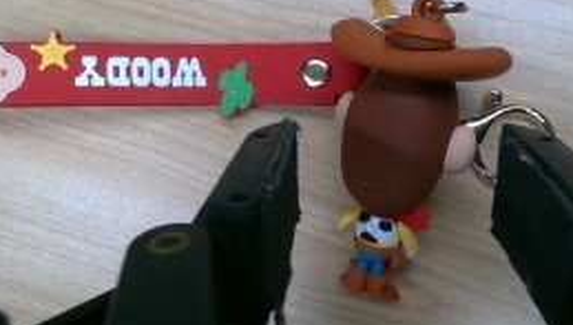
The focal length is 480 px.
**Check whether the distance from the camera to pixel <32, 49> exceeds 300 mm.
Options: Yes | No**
No

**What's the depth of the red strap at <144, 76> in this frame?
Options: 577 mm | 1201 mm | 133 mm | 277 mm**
133 mm

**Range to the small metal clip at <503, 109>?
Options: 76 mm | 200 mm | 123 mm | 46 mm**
123 mm

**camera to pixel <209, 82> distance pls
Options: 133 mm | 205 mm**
133 mm

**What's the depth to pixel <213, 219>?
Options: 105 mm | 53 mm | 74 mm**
74 mm

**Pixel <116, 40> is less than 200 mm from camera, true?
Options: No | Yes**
Yes

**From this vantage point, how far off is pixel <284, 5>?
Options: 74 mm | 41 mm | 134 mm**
134 mm

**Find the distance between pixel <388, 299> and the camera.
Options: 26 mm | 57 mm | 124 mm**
124 mm

